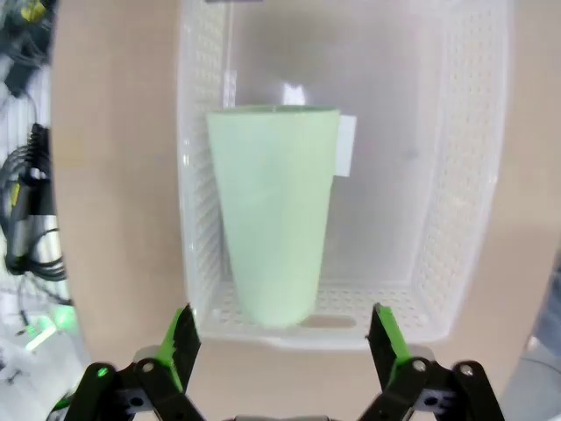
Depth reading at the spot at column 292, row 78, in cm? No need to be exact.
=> 25 centimetres.
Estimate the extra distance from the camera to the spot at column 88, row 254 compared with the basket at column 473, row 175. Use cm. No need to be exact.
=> 8 centimetres.
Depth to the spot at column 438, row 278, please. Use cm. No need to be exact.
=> 25 centimetres.
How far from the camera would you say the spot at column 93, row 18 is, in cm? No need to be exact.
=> 22 centimetres.
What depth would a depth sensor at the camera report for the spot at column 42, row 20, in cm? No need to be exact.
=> 32 centimetres.
